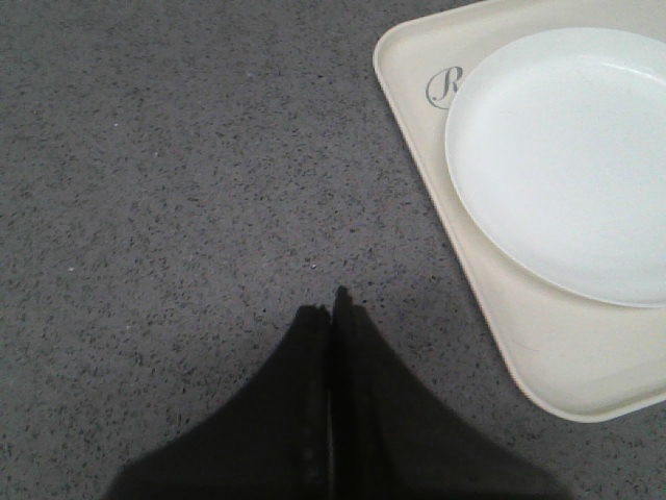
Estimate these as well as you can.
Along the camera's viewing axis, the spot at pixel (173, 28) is 0.388 m out.
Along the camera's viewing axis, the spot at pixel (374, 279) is 0.291 m out.
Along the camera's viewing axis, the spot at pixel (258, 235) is 0.306 m out.
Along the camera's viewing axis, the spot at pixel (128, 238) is 0.309 m out.
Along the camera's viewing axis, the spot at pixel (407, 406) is 0.077 m out.
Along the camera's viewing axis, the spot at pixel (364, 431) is 0.074 m out.
